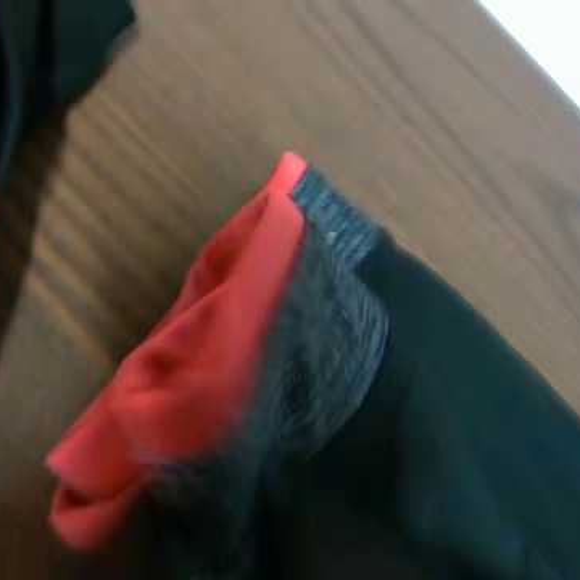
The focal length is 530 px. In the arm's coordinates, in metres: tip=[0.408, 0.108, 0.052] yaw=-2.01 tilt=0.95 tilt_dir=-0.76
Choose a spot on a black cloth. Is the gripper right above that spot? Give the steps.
Black cloth: pixel (52, 37)
Spot straight below the gripper: (148, 487)
Gap right in the image ≈ -0.042 m
Gap up in the image ≈ 0.120 m
Image right, in the arm's axes = (cos(yaw), sin(yaw)) = (cos(-2.01), sin(-2.01)) = (-0.425, -0.905)
Image up, in the arm's axes = (-sin(yaw), cos(yaw)) = (0.905, -0.425)
Move = gap right × image right + gap up × image up = -0.042 × (-0.425, -0.905) + 0.120 × (0.905, -0.425) = (0.126, -0.013) m
Target = tip + move = (0.408, 0.108) + (0.126, -0.013) = (0.534, 0.095) m
Distance to move = √(0.126² + (-0.013)²) = 0.127 m
Lined up (within 0.02 m)? 0.127 ≥ 0.02, so no
